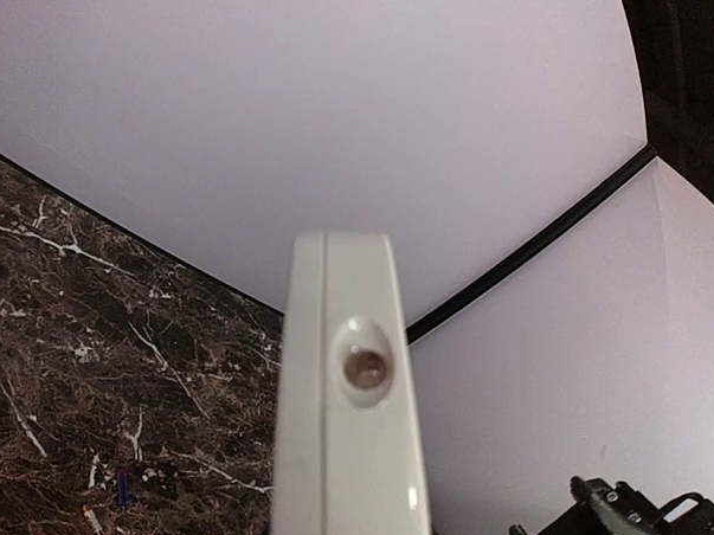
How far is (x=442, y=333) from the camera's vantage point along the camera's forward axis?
104.3cm

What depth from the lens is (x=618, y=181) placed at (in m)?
0.86

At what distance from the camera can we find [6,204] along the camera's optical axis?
15.44 inches

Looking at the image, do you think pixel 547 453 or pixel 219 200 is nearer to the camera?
pixel 219 200

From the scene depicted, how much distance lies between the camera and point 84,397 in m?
0.36

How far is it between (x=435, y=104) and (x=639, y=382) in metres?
0.68

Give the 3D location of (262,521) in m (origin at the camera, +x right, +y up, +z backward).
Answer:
(-0.120, -0.331, -0.448)

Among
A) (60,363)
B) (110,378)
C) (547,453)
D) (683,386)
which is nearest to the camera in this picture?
(60,363)

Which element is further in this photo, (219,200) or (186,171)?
(219,200)

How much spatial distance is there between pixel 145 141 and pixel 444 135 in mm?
494

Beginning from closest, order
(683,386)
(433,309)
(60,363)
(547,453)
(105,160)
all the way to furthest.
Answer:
(60,363), (105,160), (683,386), (547,453), (433,309)

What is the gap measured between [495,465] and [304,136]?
0.78 metres

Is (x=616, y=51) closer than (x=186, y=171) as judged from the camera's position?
No

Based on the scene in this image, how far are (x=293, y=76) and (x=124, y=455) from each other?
533mm

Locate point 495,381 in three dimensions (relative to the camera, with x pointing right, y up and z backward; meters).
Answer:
(0.328, -0.268, -0.895)

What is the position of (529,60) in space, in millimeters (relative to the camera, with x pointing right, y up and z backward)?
(307, 361, -608)

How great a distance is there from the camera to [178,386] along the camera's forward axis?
490mm

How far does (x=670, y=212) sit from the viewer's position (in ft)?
2.48

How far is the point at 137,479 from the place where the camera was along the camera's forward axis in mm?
354

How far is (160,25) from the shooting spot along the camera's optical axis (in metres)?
0.42

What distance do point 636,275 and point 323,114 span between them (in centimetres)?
75.1

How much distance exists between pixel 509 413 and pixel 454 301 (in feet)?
1.07

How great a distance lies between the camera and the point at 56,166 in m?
0.48
